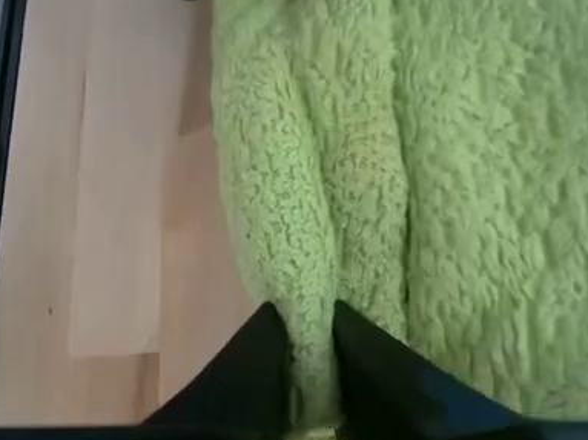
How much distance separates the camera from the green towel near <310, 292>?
I'd estimate 98 millimeters.
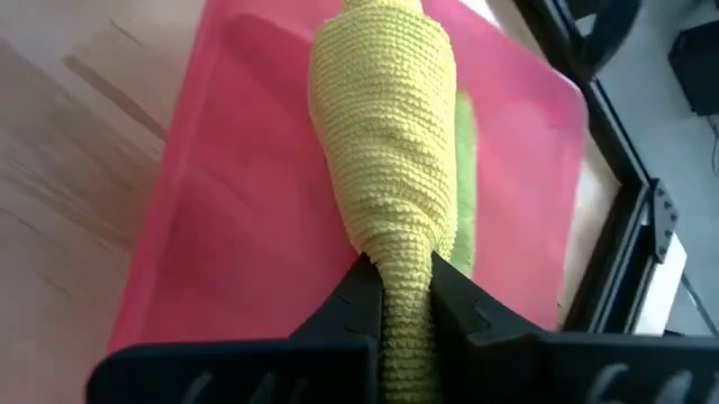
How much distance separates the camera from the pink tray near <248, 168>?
I'd estimate 171 millimeters.
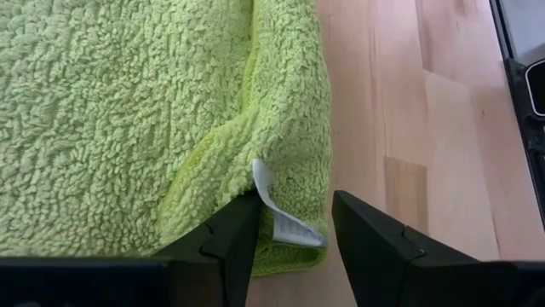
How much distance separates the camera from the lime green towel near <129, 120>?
I'd estimate 102 millimeters.
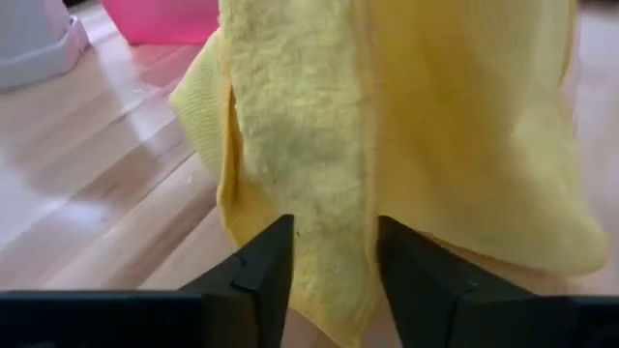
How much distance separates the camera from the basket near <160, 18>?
I'd estimate 315 millimeters.
